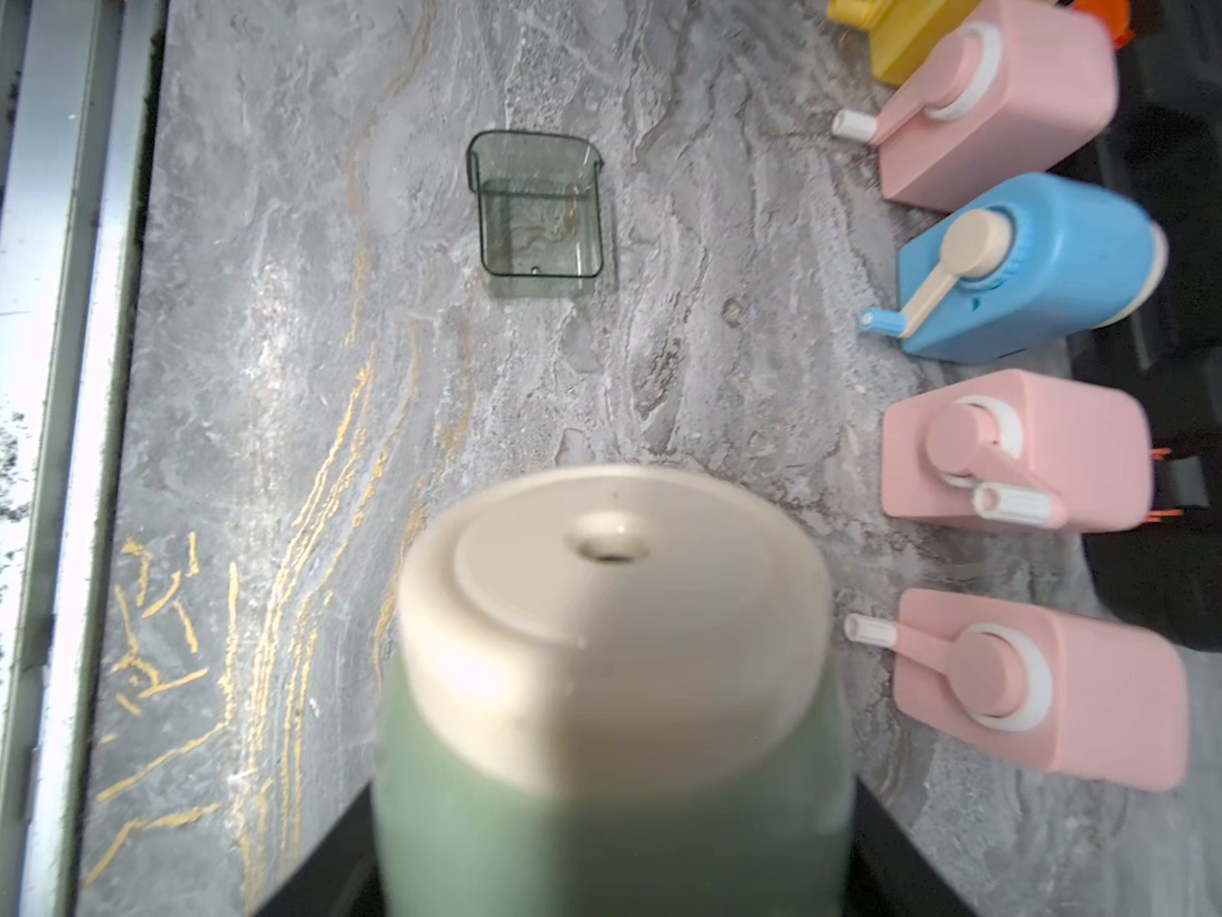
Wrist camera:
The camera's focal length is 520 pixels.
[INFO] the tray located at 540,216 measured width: 56 mm
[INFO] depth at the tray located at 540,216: 238 mm
